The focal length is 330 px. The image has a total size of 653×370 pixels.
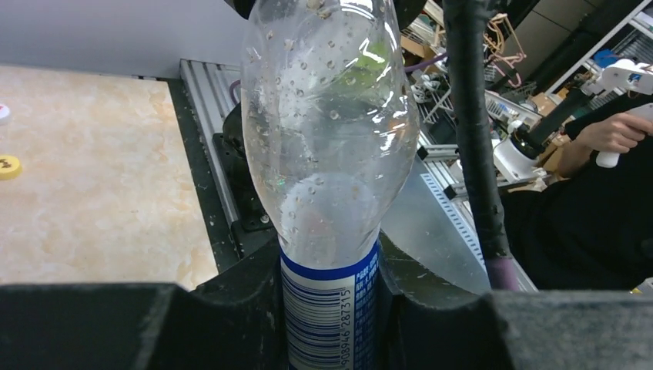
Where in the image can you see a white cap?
[4,113]

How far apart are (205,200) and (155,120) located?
0.174 metres

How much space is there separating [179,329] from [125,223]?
47.0 cm

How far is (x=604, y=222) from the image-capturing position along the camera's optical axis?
0.774 metres

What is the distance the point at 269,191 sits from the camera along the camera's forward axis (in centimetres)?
8.7

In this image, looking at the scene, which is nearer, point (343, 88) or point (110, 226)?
point (343, 88)

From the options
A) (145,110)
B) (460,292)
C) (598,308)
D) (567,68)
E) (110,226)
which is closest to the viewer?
(598,308)

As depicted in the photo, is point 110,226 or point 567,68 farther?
point 567,68

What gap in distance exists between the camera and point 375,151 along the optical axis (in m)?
0.082

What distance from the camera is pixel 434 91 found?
294.3cm

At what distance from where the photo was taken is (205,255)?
45.0 cm

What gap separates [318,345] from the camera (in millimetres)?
89

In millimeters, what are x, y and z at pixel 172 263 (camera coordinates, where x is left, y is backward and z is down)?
(204, -424, 100)

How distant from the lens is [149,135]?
0.530m

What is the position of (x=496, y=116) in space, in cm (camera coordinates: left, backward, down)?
(-120.2, -241.9, -50.4)

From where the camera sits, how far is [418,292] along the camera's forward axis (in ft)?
0.239

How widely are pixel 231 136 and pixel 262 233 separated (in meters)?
0.152

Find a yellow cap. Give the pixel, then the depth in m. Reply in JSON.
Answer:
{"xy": [10, 166], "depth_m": 0.401}

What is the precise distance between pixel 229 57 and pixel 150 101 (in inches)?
8.49
